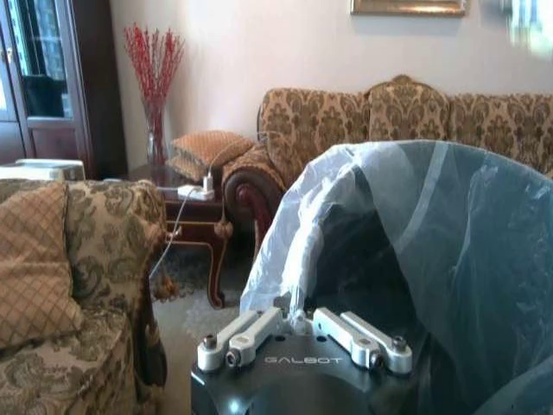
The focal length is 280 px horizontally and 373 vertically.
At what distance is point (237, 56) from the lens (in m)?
2.10

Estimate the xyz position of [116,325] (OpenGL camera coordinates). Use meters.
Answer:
(-0.460, -0.247, -0.771)

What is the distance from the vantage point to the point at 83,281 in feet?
2.80

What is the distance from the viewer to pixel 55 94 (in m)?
1.86

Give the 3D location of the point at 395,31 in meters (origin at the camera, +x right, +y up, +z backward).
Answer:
(0.836, 0.965, -2.045)

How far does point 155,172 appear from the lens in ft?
6.28

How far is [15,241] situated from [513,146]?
249.6 cm

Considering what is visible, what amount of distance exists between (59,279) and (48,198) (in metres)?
0.23

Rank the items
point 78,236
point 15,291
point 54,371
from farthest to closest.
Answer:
point 78,236 > point 15,291 > point 54,371

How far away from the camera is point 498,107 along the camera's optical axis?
1.82 meters

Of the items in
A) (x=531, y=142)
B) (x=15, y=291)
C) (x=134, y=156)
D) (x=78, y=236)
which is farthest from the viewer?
(x=134, y=156)

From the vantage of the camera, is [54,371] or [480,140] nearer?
[54,371]

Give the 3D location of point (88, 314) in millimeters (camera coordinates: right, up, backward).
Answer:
(-547, -228, -785)

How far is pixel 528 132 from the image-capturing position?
70.67 inches

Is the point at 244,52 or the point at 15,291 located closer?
the point at 15,291

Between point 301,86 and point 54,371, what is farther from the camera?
point 301,86

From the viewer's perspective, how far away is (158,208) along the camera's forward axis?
1014 millimetres

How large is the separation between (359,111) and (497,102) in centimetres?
90.4

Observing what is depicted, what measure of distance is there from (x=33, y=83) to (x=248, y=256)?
1.71m

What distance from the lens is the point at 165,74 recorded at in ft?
6.67

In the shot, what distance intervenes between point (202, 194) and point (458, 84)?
76.58 inches

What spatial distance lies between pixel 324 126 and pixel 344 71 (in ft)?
1.54

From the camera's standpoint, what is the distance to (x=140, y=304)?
88.8cm
